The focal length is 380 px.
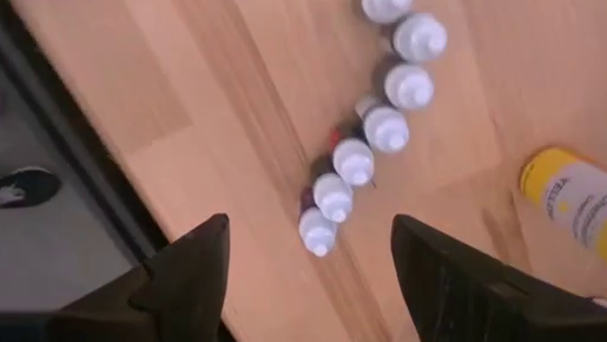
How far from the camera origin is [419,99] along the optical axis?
150mm

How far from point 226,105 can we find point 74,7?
3.21 inches

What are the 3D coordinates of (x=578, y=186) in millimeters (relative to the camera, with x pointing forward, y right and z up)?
(175, 121, -7)

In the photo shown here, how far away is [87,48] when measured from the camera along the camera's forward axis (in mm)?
176

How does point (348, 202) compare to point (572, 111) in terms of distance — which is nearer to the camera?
point (348, 202)

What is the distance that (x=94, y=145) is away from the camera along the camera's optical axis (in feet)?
0.637

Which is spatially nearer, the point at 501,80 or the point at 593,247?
the point at 593,247

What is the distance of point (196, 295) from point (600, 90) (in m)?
0.217

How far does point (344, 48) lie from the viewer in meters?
0.182

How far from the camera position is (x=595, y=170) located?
17.7 cm

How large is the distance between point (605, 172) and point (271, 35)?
160 millimetres

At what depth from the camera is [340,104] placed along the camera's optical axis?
0.192 meters

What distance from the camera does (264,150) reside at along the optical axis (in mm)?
200

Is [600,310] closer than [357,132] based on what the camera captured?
Yes

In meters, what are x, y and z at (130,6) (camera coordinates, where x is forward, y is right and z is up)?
(0.169, -0.079, 0.075)

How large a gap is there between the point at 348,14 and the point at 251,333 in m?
0.200

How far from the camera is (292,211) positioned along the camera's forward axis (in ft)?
0.704

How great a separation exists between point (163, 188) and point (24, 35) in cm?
9.7

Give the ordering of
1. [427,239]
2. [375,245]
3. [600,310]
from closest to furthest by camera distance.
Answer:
[600,310], [427,239], [375,245]

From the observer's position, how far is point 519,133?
20.2cm

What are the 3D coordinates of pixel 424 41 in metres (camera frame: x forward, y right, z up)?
(0.144, 0.045, 0.048)

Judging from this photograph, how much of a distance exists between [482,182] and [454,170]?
0.018 metres

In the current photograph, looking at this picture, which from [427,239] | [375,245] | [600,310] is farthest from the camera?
[375,245]
